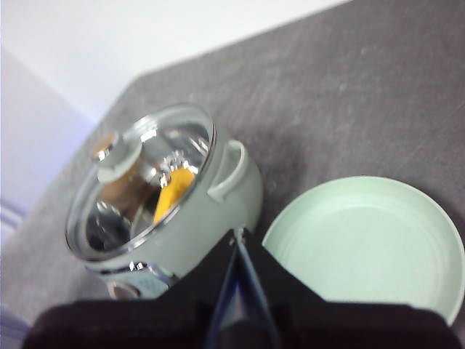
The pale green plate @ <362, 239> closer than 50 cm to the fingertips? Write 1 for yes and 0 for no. 1
